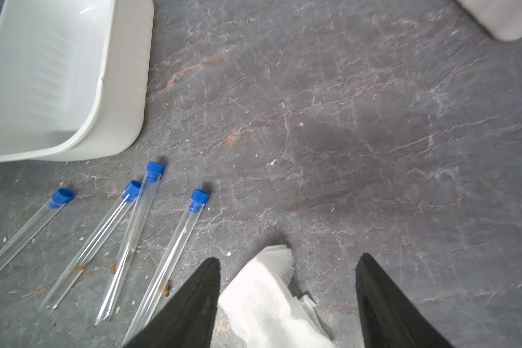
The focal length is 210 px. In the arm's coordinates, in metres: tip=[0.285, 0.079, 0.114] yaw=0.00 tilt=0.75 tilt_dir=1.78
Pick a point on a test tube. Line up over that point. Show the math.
Test tube: at (63, 196)
Going straight down, the gripper lands at: (307, 244)
Offset right in the image ≈ -0.286 m
Offset up in the image ≈ 0.042 m
Image right, in the arm's axes = (cos(yaw), sin(yaw)) = (cos(0.00), sin(0.00)) = (1.000, 0.000)
Image up, in the arm's axes = (-sin(yaw), cos(yaw)) = (0.000, 1.000)
Move = offset right × image right + offset up × image up = -0.286 × (1.000, 0.000) + 0.042 × (0.000, 1.000) = (-0.286, 0.042) m
New position = tip + move = (0.285, 0.079) + (-0.286, 0.042) = (-0.001, 0.121) m
Length of the move = √((-0.286)² + 0.042²) = 0.289 m
Already lined up (within 0.02 m)? 0.289 ≥ 0.02, so no
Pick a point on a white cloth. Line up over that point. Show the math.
White cloth: at (272, 319)
Going straight down, the gripper lands at: (307, 244)
Offset right in the image ≈ -0.029 m
Offset up in the image ≈ -0.055 m
Image right, in the arm's axes = (cos(yaw), sin(yaw)) = (cos(0.00), sin(0.00)) = (1.000, 0.000)
Image up, in the arm's axes = (-sin(yaw), cos(yaw)) = (0.000, 1.000)
Move = offset right × image right + offset up × image up = -0.029 × (1.000, 0.000) + (-0.055) × (0.000, 1.000) = (-0.029, -0.055) m
New position = tip + move = (0.285, 0.079) + (-0.029, -0.055) = (0.256, 0.024) m
Length of the move = √((-0.029)² + (-0.055)²) = 0.062 m
Already lined up (within 0.02 m)? 0.062 ≥ 0.02, so no
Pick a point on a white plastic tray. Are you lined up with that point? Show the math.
White plastic tray: at (69, 53)
Going straight down, the gripper lands at: (307, 244)
Offset right in the image ≈ -0.335 m
Offset up in the image ≈ 0.230 m
Image right, in the arm's axes = (cos(yaw), sin(yaw)) = (cos(0.00), sin(0.00)) = (1.000, 0.000)
Image up, in the arm's axes = (-sin(yaw), cos(yaw)) = (0.000, 1.000)
Move = offset right × image right + offset up × image up = -0.335 × (1.000, 0.000) + 0.230 × (0.000, 1.000) = (-0.335, 0.230) m
New position = tip + move = (0.285, 0.079) + (-0.335, 0.230) = (-0.050, 0.309) m
Length of the move = √((-0.335)² + 0.230²) = 0.406 m
Lined up (within 0.02 m)? 0.406 ≥ 0.02, so no
